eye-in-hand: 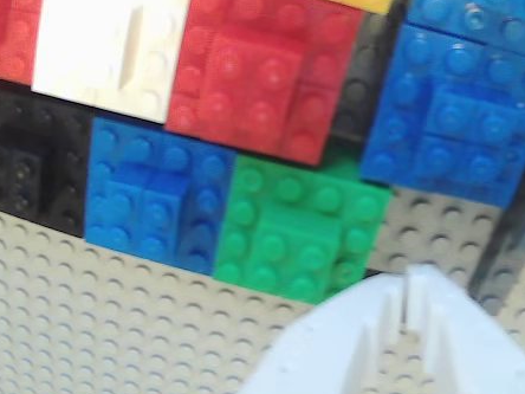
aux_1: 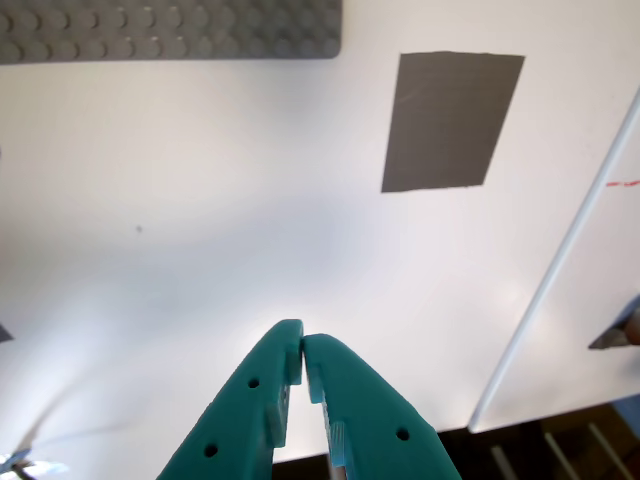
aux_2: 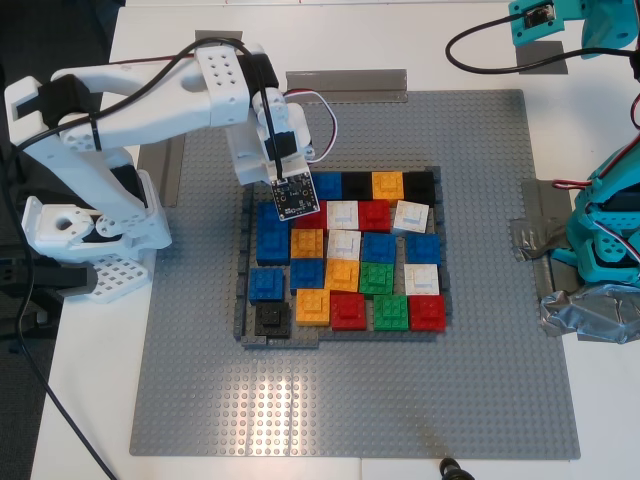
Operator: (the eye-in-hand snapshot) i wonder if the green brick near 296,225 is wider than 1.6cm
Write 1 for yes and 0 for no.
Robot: 1
